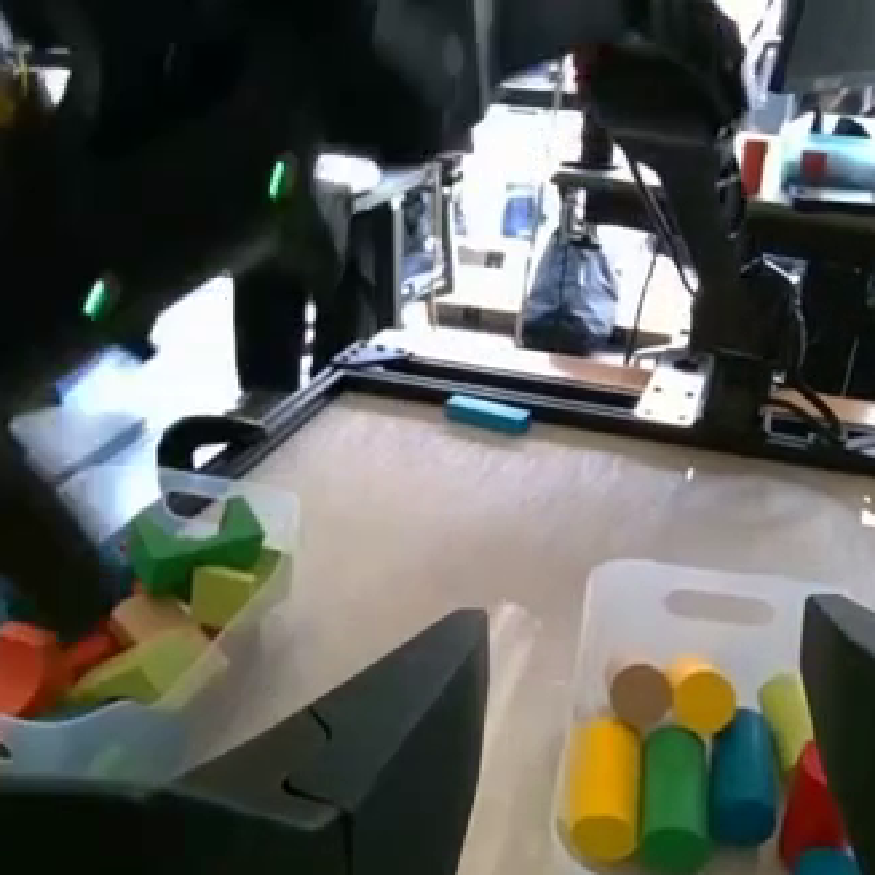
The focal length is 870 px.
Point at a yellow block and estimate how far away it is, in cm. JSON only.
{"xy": [600, 793], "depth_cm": 37.7}
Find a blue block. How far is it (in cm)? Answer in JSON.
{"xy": [493, 416], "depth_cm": 75.8}
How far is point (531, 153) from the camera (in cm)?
333.4
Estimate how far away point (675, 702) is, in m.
0.408
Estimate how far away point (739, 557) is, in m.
0.612
